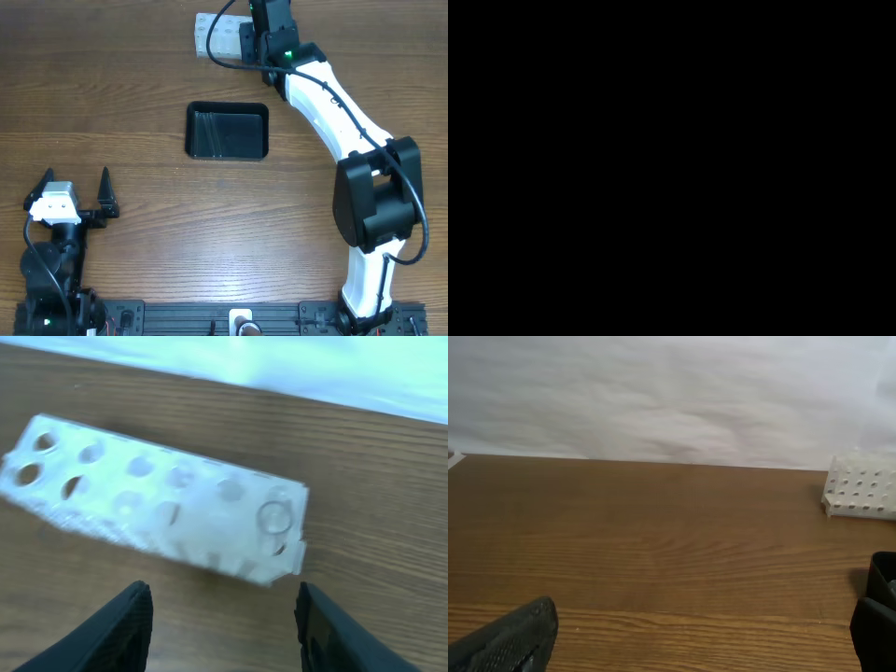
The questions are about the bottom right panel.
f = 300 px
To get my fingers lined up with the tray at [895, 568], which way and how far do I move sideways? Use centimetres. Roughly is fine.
21 cm to the right.
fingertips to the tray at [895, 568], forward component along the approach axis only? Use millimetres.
203 mm.
